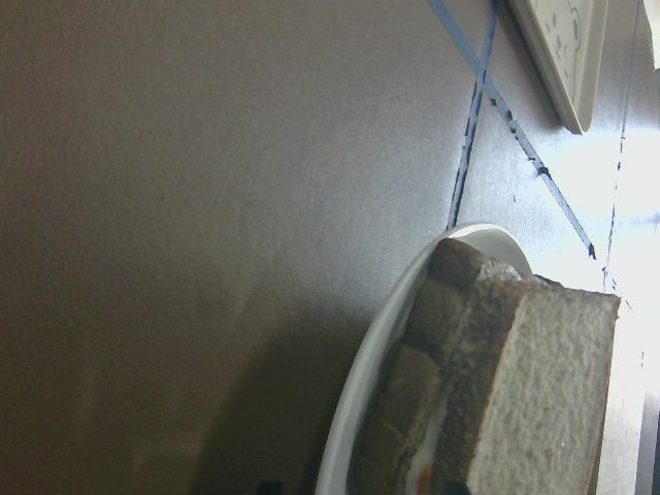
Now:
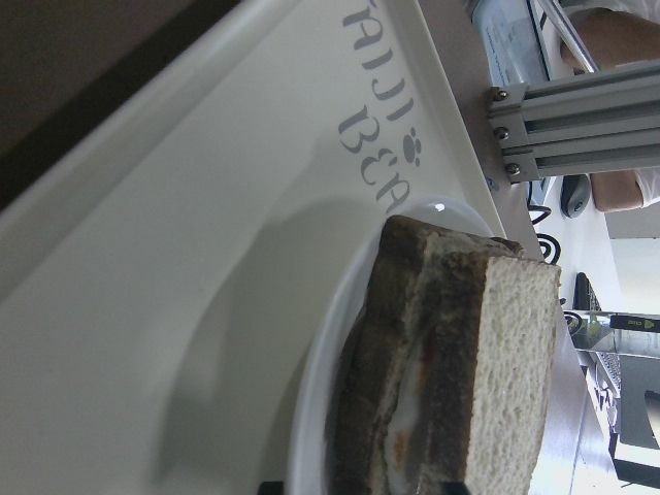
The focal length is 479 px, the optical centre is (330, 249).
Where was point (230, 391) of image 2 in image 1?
out of view
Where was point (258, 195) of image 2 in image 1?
out of view
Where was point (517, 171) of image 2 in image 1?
out of view
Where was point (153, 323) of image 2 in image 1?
out of view
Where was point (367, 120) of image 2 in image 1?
out of view
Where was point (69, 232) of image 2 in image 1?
out of view
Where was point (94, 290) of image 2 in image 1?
out of view
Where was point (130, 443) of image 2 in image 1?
out of view
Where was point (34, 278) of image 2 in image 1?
out of view
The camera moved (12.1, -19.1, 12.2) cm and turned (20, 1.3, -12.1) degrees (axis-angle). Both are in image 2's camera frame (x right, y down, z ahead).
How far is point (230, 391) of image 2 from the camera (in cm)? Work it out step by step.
Same point in image 1: out of view, so can't triangulate
Estimated depth ≈ 16.0 cm
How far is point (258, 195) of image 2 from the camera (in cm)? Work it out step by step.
Same point in image 1: out of view, so can't triangulate
Estimated depth ≈ 17.1 cm
